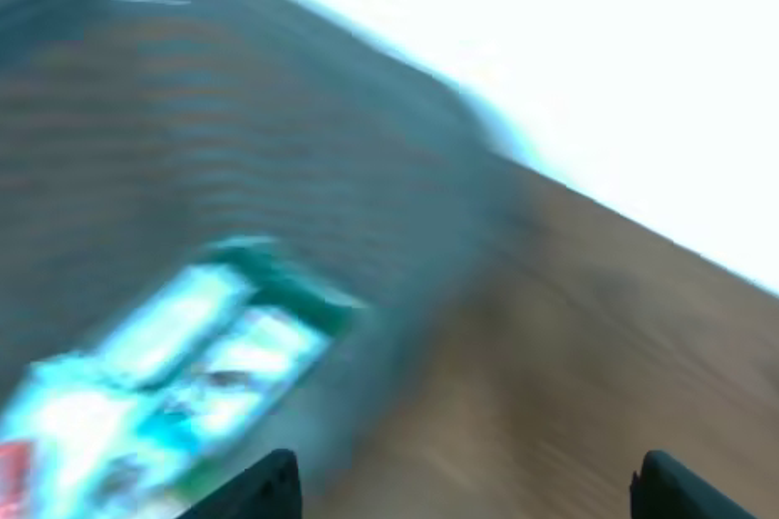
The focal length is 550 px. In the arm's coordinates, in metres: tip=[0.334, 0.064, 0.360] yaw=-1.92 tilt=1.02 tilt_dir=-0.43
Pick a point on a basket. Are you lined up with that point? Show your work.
Basket: at (124, 138)
Spot straight below the gripper: below the image
Gap right in the image ≈ -0.207 m
Gap up in the image ≈ 0.257 m
Image right, in the arm's axes = (cos(yaw), sin(yaw)) = (cos(-1.92), sin(-1.92)) = (-0.342, -0.940)
Image up, in the arm's axes = (-sin(yaw), cos(yaw)) = (0.940, -0.342)
Move = gap right * image right + gap up * image up = -0.207 * (-0.342, -0.940) + 0.257 * (0.940, -0.342) = (0.312, 0.107) m
Target = tip + move = (0.334, 0.064) + (0.312, 0.107) = (0.646, 0.171) m
Length of the move = sqrt(0.312^2 + 0.107^2) = 0.330 m
Lined up (within 0.02 m)? 0.330 >= 0.02, so no
